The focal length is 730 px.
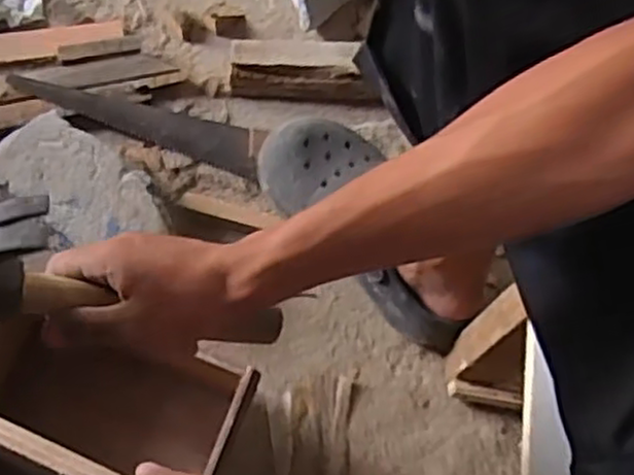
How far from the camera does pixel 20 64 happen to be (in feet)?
2.778

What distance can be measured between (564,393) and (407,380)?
29.8cm

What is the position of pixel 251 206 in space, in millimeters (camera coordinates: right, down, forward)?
(-73, -32, 799)

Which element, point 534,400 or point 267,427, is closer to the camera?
point 534,400

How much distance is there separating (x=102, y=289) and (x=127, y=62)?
498 mm

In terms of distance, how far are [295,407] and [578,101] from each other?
42.6cm

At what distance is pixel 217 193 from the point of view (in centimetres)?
80.5

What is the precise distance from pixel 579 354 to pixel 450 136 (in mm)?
158

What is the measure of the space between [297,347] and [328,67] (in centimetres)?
32.2

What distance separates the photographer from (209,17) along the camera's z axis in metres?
0.892

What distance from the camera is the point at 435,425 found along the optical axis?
2.394ft

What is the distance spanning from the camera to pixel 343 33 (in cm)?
91.9

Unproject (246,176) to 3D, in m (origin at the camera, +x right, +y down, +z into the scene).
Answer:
(-0.081, -0.066, 0.816)

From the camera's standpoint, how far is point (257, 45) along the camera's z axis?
0.846 m

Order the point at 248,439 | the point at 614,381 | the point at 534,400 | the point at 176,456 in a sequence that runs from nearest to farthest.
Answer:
the point at 614,381 < the point at 534,400 < the point at 176,456 < the point at 248,439

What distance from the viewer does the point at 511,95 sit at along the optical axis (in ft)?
1.294

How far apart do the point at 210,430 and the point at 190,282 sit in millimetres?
246

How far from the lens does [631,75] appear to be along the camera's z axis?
37.3cm

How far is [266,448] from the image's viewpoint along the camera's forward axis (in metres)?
0.702

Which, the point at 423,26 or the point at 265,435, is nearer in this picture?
the point at 423,26

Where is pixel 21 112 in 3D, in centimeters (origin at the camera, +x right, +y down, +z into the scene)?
(-33.8, -14.3, 80.5)

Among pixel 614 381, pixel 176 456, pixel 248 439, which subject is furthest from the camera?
pixel 248 439

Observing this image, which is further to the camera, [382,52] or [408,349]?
[408,349]
